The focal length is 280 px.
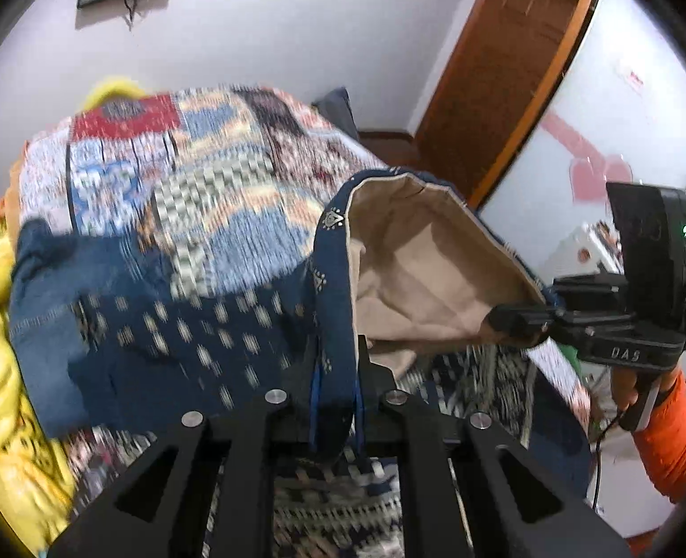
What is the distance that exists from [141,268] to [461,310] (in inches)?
13.65

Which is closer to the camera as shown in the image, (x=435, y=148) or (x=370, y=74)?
(x=370, y=74)

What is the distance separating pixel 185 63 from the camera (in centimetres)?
76.5

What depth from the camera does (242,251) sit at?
0.297 metres

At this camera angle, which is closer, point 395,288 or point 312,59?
point 395,288

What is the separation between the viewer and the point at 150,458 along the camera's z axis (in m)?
0.045

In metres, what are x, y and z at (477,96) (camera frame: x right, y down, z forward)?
(0.959, -1.291, 1.458)

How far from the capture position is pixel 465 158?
175.1 cm

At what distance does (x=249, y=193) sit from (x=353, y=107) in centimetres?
160.2

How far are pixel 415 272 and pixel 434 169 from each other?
80.54 inches

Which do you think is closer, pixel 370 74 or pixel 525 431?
pixel 525 431

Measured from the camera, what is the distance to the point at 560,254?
87.9cm

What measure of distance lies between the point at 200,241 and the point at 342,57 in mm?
1524

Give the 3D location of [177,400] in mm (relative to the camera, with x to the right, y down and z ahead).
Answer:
(-144, 106, 191)

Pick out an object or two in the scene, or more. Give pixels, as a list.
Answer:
- yellow printed fabric [8,412]

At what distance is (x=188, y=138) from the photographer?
410 mm

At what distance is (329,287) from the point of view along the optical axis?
0.101m

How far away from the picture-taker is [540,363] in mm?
291
